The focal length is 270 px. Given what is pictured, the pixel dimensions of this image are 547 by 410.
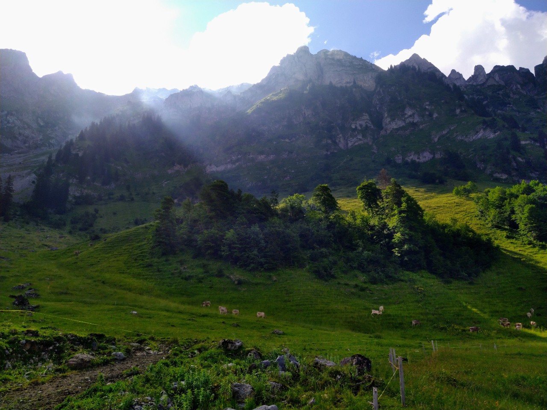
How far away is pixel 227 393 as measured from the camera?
41.4ft

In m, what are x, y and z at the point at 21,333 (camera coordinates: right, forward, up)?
(-18.19, 19.47, -9.29)

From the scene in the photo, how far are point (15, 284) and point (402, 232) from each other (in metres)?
80.4

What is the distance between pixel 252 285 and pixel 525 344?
41.1 meters

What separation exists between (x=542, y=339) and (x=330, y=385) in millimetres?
45739

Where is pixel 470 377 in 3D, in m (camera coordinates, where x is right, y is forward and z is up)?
(12.21, 16.72, -10.67)

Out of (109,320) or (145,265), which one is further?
(145,265)

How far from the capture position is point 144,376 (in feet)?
49.1

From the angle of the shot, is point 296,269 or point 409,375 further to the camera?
point 296,269

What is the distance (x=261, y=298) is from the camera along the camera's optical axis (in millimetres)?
48125

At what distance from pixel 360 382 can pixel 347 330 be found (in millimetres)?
27878

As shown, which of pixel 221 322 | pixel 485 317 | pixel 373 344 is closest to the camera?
pixel 373 344

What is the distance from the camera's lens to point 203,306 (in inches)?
1767

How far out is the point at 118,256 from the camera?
62.2 meters

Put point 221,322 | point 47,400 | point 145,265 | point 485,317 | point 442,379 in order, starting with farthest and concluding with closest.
1. point 145,265
2. point 485,317
3. point 221,322
4. point 442,379
5. point 47,400

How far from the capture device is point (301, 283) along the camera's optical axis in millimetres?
52750

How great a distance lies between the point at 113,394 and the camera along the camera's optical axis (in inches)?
503

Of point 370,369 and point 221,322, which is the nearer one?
point 370,369

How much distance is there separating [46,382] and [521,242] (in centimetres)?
10437

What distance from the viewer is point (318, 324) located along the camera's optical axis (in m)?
41.2

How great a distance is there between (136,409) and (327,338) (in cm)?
2503

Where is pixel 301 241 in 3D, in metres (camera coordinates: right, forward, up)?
(7.31, 70.50, -9.65)

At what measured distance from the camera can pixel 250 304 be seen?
4659 centimetres
